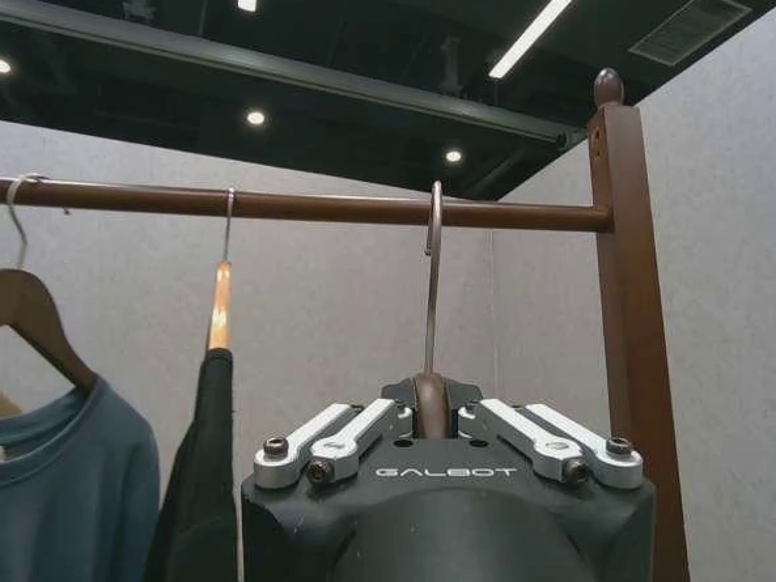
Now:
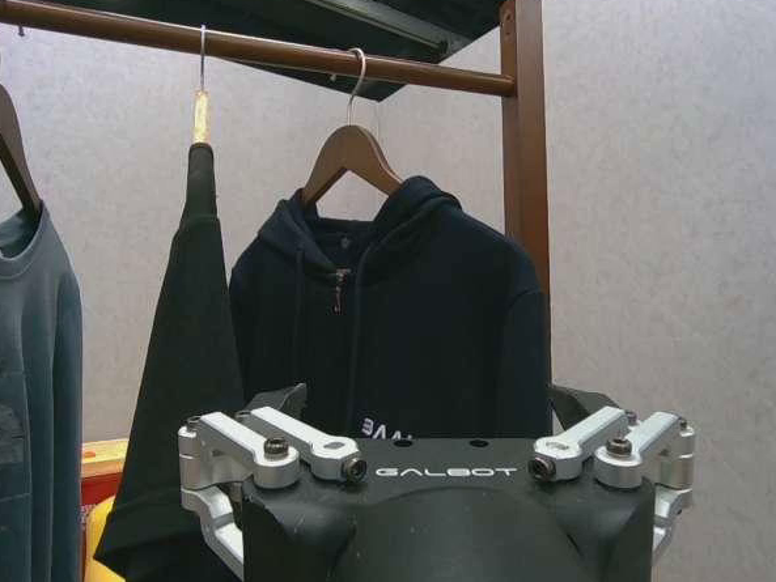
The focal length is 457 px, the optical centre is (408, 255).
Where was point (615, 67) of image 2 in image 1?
[765, 153]
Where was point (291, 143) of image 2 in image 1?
[401, 250]
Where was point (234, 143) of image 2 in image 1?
[347, 253]
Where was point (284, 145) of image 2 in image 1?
[394, 253]
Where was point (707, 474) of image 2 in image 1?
out of view
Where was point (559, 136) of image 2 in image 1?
[697, 237]
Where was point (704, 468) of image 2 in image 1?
out of view
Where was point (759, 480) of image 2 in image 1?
out of view
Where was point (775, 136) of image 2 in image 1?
out of view
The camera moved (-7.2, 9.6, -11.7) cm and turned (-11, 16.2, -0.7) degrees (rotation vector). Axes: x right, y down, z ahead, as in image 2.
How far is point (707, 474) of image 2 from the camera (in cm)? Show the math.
Match in image 1: out of view, so can't triangulate
Estimated depth ~ 104.8 cm
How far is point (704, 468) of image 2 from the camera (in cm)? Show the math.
Match in image 1: out of view, so can't triangulate
Estimated depth ~ 101.9 cm
